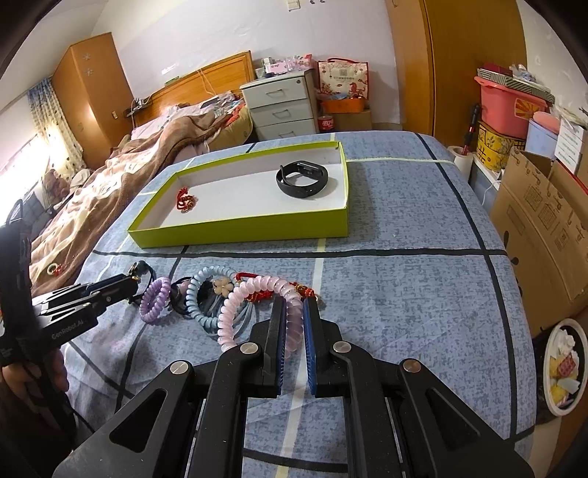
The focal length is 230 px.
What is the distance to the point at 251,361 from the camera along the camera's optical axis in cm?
7.1

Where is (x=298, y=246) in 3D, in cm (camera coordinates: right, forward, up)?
(0.5, 20.6, 0.1)

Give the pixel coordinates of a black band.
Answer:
(302, 178)

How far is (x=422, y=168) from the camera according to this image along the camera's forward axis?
0.25 meters

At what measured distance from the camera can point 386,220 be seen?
0.670 feet

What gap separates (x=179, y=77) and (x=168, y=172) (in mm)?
1826

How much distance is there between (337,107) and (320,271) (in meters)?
1.50

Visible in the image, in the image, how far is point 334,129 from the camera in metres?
1.40

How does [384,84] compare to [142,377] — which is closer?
[142,377]

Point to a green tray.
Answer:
[235, 230]

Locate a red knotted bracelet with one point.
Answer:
(185, 200)

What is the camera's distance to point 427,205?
20.3 centimetres

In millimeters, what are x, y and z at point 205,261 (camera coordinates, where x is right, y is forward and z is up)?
(-87, 216, -15)

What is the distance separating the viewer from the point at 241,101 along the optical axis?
132.3cm

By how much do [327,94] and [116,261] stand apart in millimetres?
1556

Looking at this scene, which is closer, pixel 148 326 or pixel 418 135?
pixel 148 326

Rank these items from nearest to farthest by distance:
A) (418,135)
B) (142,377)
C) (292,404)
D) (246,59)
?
(292,404)
(142,377)
(418,135)
(246,59)

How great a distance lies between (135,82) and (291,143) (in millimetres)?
2500

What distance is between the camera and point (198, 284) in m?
0.18

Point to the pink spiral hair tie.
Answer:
(257, 309)

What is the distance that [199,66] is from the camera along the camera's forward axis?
1.34m

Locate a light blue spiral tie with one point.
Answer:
(204, 298)

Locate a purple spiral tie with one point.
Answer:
(156, 300)
